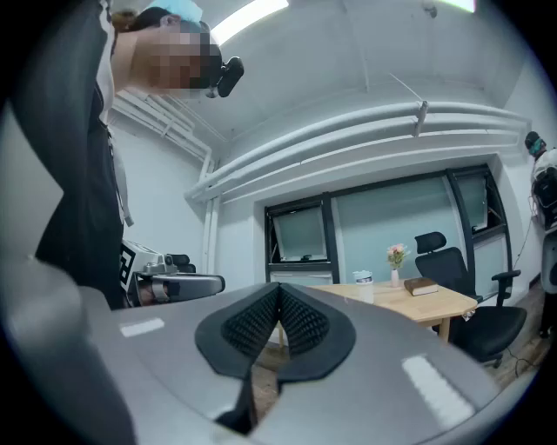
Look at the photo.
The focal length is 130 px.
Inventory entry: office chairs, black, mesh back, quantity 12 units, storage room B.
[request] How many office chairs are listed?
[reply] The entry lists 12 units.
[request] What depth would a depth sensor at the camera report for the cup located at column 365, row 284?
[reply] 0.55 m
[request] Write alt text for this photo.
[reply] A fisheye view past a dark gripper shows a person standing in a white room with a wooden table and an office chair.
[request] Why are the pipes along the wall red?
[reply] They aren't red; they're white.
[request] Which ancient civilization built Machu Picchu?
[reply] The Inca.
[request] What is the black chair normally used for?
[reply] It is used for sitting, usually at a desk or table.
